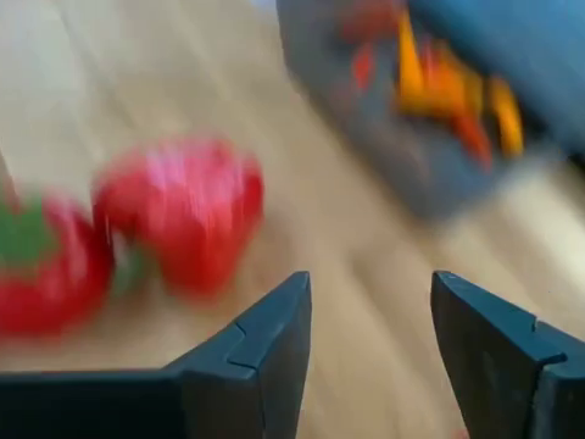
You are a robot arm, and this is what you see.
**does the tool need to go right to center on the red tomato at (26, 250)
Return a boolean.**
False

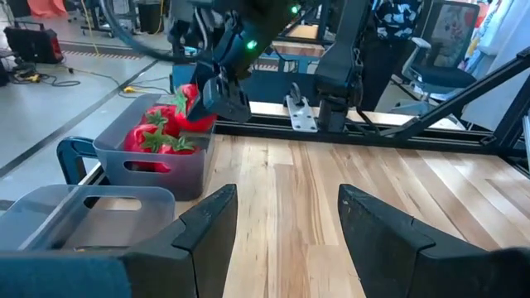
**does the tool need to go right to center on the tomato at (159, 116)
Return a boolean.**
False

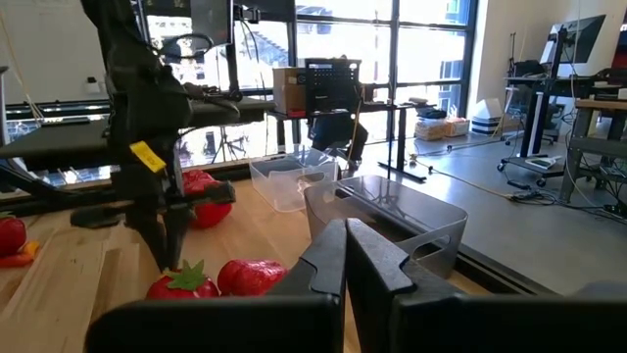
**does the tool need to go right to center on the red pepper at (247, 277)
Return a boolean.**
False

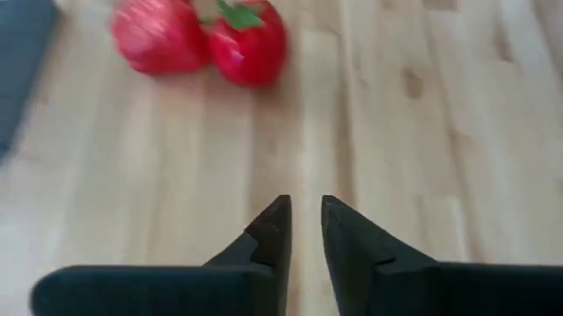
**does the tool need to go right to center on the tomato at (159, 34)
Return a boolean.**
False

